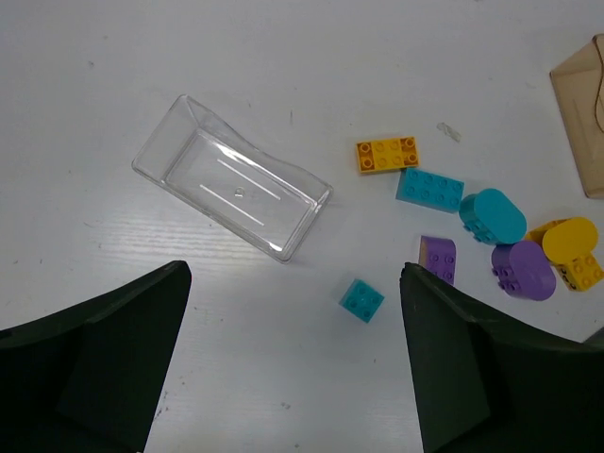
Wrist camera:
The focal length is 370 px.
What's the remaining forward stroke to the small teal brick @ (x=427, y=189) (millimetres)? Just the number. 190
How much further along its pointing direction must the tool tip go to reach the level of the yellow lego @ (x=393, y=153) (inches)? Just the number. 8.7
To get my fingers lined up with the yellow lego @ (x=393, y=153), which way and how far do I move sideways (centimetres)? right: 9.7
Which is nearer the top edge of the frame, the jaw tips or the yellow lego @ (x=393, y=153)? the yellow lego @ (x=393, y=153)
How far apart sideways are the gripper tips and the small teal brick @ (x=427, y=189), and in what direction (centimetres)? right: 13.2
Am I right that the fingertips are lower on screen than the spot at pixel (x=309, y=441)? no
